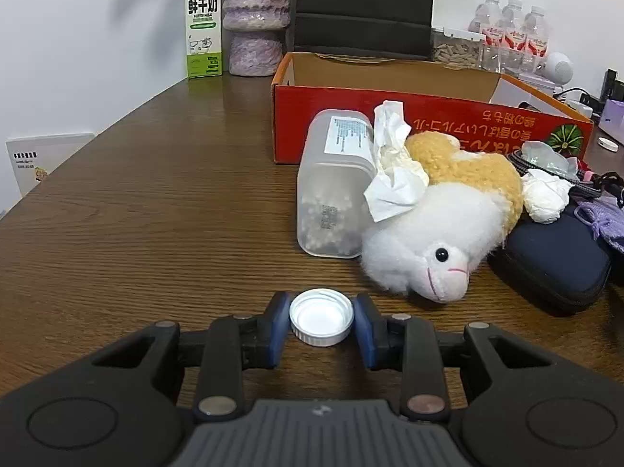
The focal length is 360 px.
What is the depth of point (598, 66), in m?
0.68
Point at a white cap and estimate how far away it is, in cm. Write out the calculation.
Position in the image: (321, 315)
Edges: (319, 288), (324, 346)
Size in pixels = √((324 − 319)² + (346 − 288)²) = 58 px
True size ≈ 2.6 cm
Distance from the camera = focal length × true size ÷ size in pixels = 360 × 2.6 ÷ 58 = 16.1 cm
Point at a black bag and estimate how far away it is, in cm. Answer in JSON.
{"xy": [555, 264], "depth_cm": 16.8}
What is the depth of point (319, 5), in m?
0.58
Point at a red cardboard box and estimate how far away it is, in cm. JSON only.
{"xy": [494, 113], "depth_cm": 28.4}
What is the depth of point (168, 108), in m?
0.47
